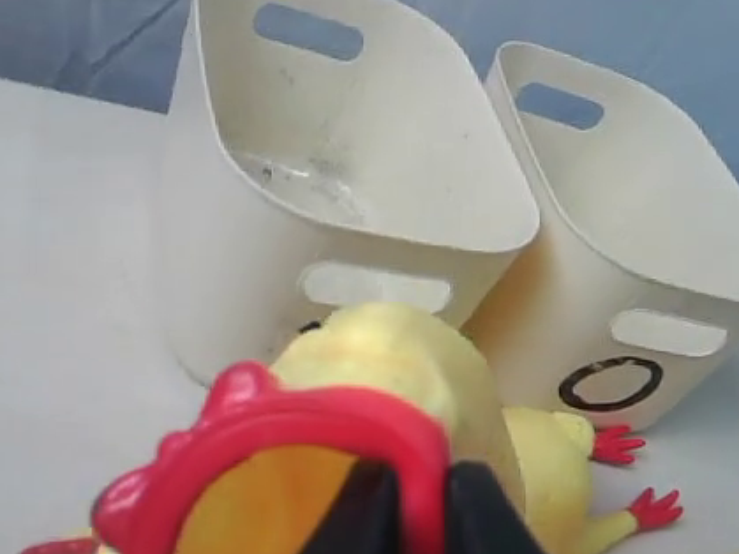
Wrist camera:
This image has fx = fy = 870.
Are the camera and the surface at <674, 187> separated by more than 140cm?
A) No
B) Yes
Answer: A
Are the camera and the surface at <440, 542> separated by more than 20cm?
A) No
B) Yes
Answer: A
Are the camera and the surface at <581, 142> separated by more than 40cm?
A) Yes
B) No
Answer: A
